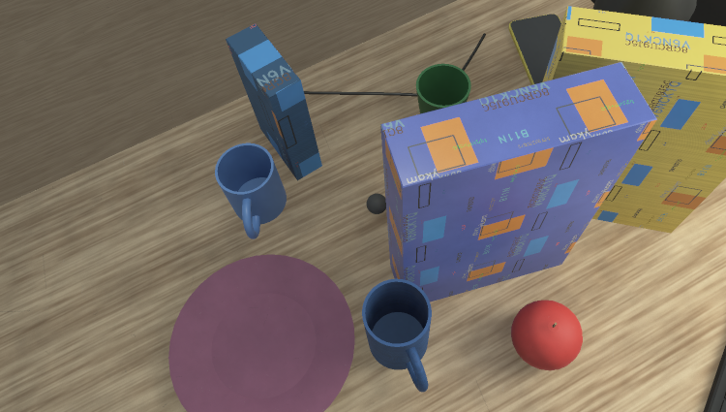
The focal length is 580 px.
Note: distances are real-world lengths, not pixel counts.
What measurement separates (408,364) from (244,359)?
0.607ft

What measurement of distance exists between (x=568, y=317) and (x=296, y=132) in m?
0.357

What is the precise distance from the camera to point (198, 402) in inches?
24.63

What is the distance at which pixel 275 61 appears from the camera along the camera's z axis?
0.618 m

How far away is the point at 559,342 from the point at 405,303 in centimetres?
16.2

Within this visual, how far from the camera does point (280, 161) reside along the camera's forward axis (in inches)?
30.31

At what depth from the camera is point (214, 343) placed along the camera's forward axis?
66.2cm

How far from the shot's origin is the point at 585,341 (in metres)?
0.639

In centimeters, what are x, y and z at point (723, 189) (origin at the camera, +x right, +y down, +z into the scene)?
(44.3, -2.0, 70.9)

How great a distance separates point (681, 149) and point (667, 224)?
0.508 feet

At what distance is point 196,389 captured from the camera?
0.633 metres

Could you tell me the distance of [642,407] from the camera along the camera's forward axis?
23.82 inches

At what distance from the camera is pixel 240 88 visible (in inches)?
71.21

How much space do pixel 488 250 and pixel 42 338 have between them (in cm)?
52.0

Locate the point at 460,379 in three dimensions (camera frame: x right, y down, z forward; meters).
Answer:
(0.105, 0.187, 0.630)

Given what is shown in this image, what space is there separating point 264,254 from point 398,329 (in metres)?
0.187

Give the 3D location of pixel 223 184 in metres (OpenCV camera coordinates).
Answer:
(-0.165, -0.025, 0.690)

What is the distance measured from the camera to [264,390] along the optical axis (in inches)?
25.01
